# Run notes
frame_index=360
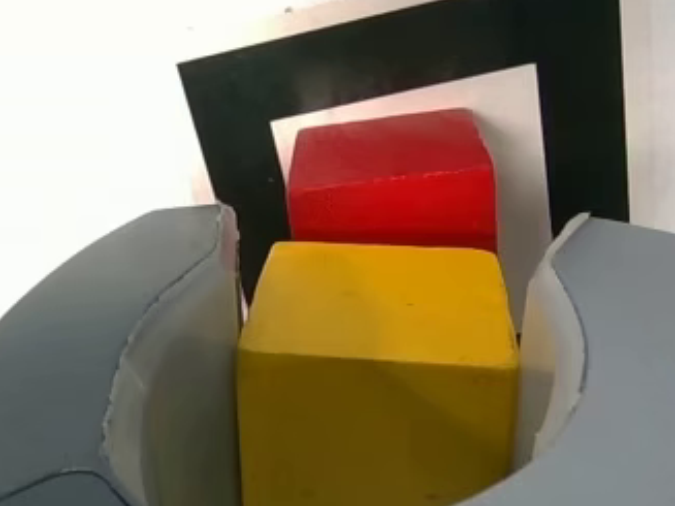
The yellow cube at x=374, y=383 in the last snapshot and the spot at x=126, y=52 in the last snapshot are 0.111 m apart.
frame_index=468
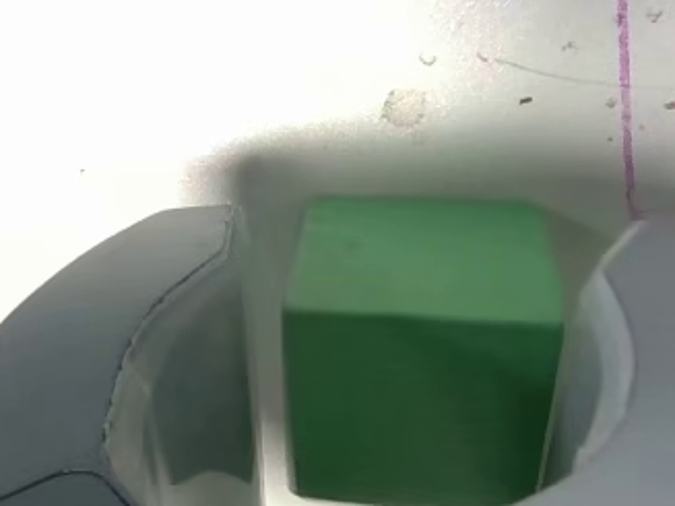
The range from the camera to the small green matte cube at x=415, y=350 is 0.115 m.
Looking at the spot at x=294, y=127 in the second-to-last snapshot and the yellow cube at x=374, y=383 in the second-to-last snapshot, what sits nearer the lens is the yellow cube at x=374, y=383 in the second-to-last snapshot.
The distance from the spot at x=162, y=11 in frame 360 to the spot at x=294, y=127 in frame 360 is 0.040 m.
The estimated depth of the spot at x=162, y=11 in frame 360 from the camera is 0.182 m.
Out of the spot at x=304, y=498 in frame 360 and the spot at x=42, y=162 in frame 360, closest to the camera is the spot at x=304, y=498 in frame 360.
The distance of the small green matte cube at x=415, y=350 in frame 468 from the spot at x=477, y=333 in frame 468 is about 0.009 m.
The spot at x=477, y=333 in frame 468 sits 0.113 m from the camera.
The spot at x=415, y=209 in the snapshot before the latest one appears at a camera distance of 0.162 m.
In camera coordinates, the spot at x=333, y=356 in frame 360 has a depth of 0.114 m.
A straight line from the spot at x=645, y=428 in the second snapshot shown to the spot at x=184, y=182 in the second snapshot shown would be 0.105 m long.
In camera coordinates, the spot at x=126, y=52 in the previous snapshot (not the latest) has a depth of 0.186 m.
